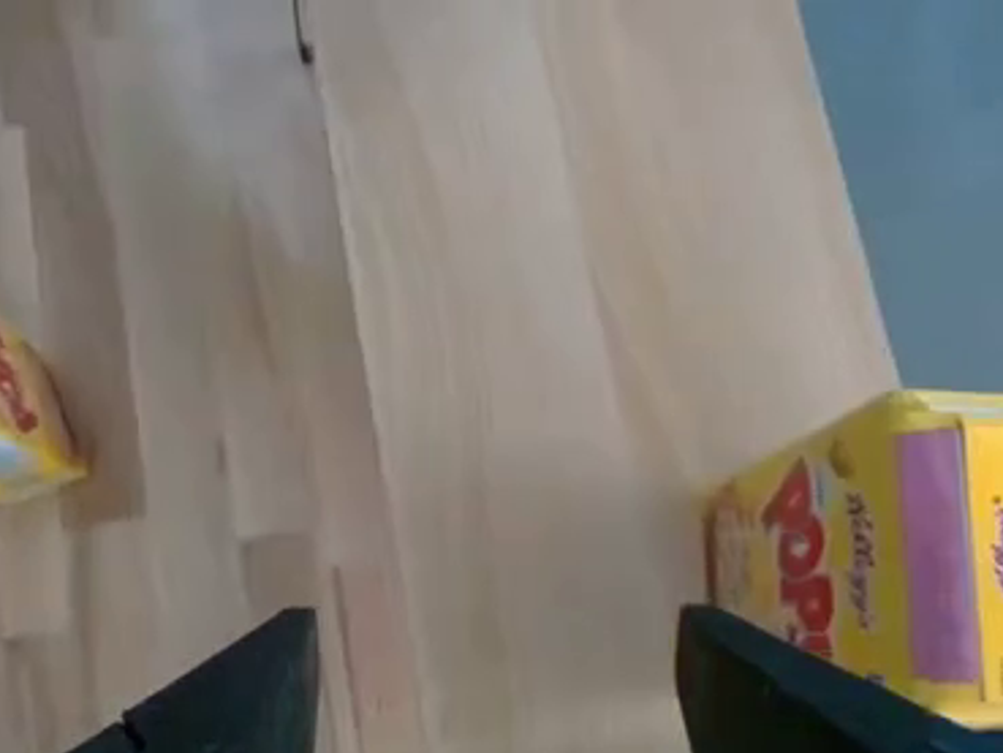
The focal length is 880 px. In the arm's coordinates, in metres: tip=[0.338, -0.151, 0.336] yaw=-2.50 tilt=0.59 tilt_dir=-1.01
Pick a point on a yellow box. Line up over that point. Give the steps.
Yellow box: pixel (911, 555)
Where the gripper would land: (425, 673)
Error right in the picture ≈ 0.100 m
Error up in the picture ≈ 0.023 m
Picture right, in the arm's axes = (cos(yaw), sin(yaw)) = (cos(-2.50), sin(-2.50)) = (-0.801, -0.598)
Picture up, in the arm's axes = (-sin(yaw), cos(yaw)) = (0.598, -0.801)
Move = error right × picture right + error up × picture up = 0.100 × (-0.801, -0.598) + 0.023 × (0.598, -0.801) = (-0.066, -0.078) m
New position = tip + move = (0.338, -0.151) + (-0.066, -0.078) = (0.272, -0.229) m
Distance to move = √((-0.066)² + (-0.078)²) = 0.102 m
Lined up already (within 0.02 m)? 0.102 ≥ 0.02, so no
